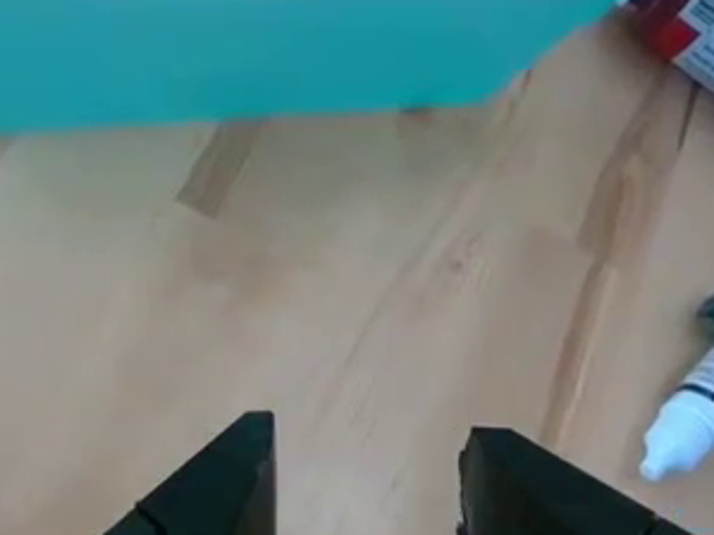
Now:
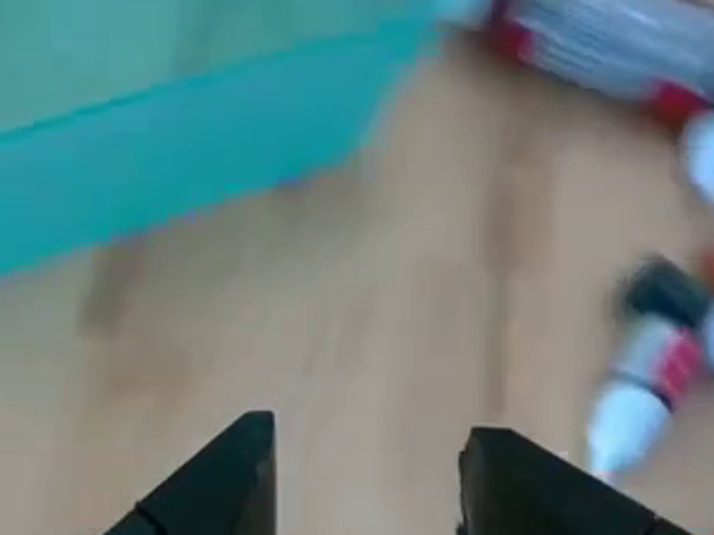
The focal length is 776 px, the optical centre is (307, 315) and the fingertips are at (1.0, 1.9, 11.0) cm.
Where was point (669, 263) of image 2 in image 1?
out of view
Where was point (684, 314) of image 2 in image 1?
out of view
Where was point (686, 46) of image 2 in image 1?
out of view
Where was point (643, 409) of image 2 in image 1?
[707, 425]
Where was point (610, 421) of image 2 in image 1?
[671, 429]
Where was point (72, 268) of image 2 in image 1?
[184, 138]
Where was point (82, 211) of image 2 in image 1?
[201, 81]
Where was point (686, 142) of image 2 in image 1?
out of view
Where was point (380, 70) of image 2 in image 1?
[558, 19]
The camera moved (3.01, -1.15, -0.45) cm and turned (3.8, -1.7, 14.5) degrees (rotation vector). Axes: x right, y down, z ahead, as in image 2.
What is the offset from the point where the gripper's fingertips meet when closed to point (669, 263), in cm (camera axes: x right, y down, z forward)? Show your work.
Same point in image 1: out of view, so can't triangulate
Estimated depth ≈ 22.6 cm
Right of the camera = (x - centre x) · depth / focal length = (669 - 307) · 22.6 / 776 = 10.5 cm
Down from the camera = (y - centre y) · depth / focal length = (263 - 315) · 22.6 / 776 = -1.5 cm
Offset = (right, down, depth) - fingertips = (10.5, -1.5, 22.6) - (1.0, 1.9, 11.0) = (9.5, -3.4, 11.6) cm
Would closing now pinch that exact spot? no
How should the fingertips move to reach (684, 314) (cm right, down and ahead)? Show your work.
Same point in image 1: out of view, so can't triangulate
Estimated depth ≈ 22.0 cm
Right of the camera = (x - centre x) · depth / focal length = (684 - 307) · 22.0 / 776 = 10.7 cm
Down from the camera = (y - centre y) · depth / focal length = (314 - 315) · 22.0 / 776 = 0.0 cm
Offset = (right, down, depth) - fingertips = (10.7, 0.0, 22.0) - (1.0, 1.9, 11.0) = (9.7, -1.9, 11.0) cm
Would closing now pinch that exact spot? no
